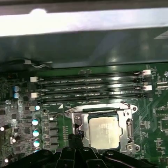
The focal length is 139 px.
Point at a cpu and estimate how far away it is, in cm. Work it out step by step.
Location: (103, 131)
Endpoints: (89, 133), (121, 132)
Size in pixels = sqrt((121 - 89)^2 + (133 - 132)^2) = 32 px
Actual size: about 4.5 cm
Distance = focal length * actual size / size in pixels = 139 * 4.5 / 32 = 19.5 cm
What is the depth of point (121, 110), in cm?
19.1
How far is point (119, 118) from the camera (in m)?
0.190
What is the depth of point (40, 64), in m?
0.173
